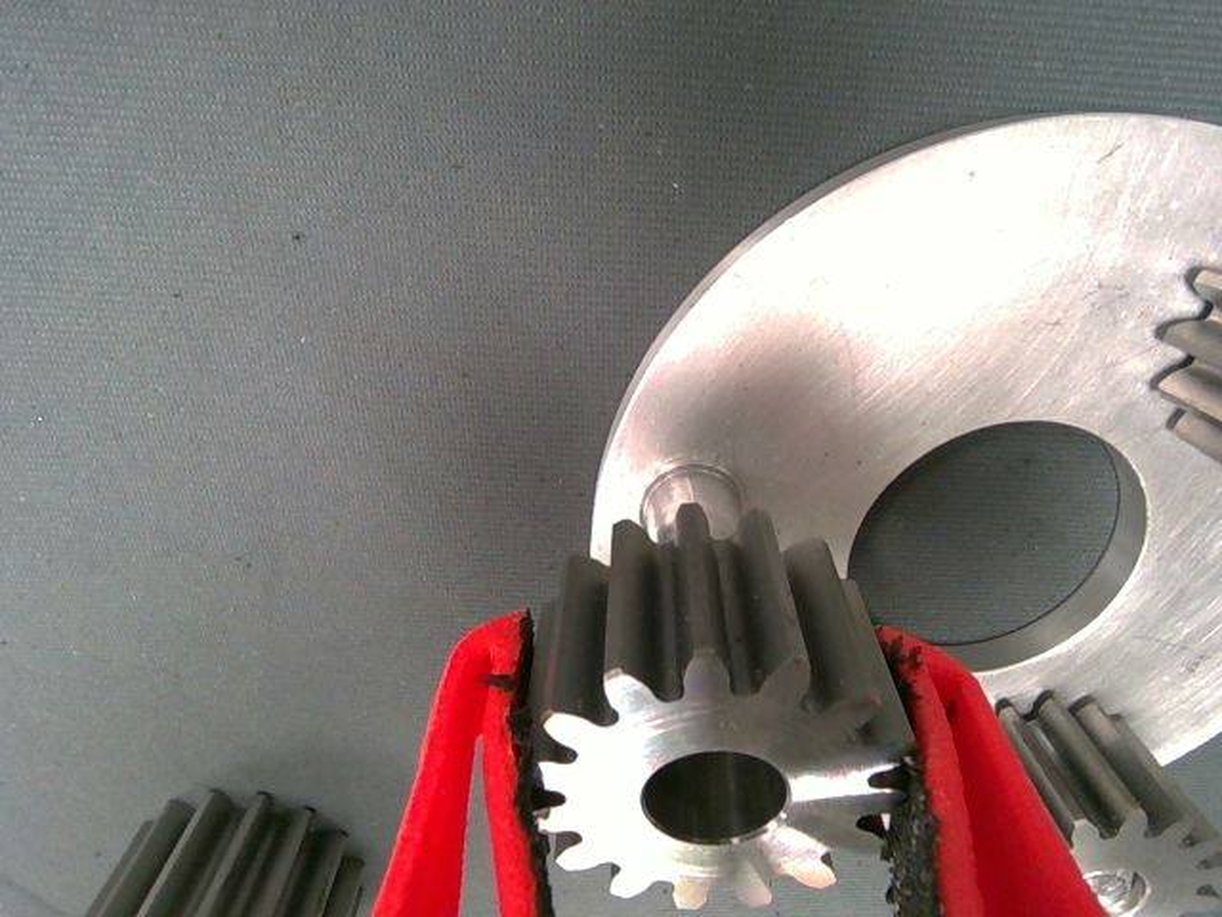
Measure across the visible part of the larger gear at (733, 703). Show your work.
Real size ≈ 3.8 cm
Opposite edges: (533, 710), (898, 699)
Size in pixels = √((898 − 533)² + (710 − 699)²) = 365 px
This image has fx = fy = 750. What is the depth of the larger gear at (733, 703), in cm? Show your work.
Distance from the camera = focal length × real size / size in pixels = 750 × 3.8 / 365 = 7.8 cm
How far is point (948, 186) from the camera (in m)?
0.100
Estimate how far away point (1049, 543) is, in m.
0.133
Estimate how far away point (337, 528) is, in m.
0.127
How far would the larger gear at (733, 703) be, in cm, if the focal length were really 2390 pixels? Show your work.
Distance from the camera = focal length × real size / size in pixels = 2390 × 3.8 / 365 = 24.9 cm
